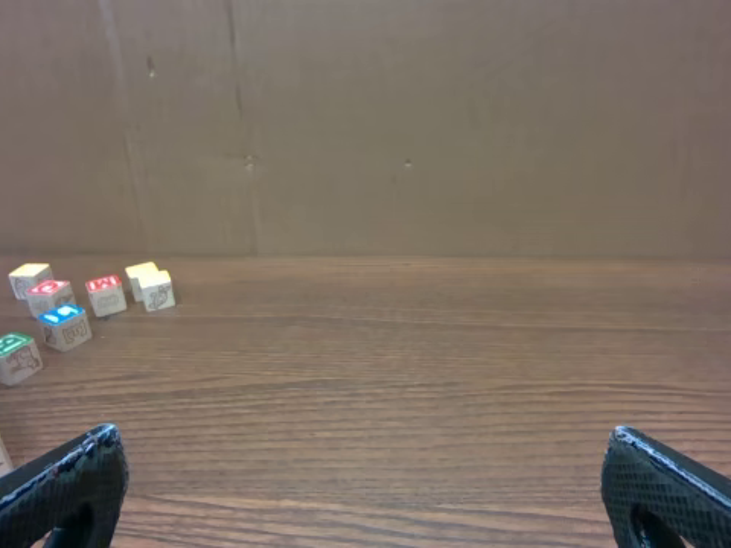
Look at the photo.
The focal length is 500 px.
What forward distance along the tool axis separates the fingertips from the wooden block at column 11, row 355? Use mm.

262

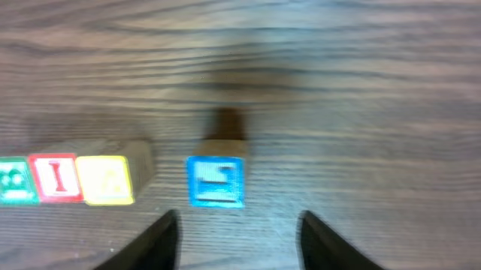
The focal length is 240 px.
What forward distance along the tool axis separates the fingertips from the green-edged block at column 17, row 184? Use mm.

44

